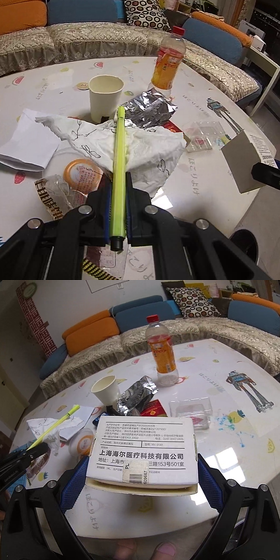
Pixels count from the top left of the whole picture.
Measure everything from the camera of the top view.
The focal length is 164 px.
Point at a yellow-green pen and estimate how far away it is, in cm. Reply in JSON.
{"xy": [120, 160], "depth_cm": 11.6}
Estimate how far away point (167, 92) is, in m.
0.413
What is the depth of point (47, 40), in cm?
88.6
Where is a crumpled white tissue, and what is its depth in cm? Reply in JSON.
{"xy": [143, 144], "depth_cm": 13.2}
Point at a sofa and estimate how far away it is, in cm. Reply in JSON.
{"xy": [65, 40], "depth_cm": 91.5}
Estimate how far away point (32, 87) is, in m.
0.409
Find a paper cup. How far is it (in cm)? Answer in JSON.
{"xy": [105, 97], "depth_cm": 28.5}
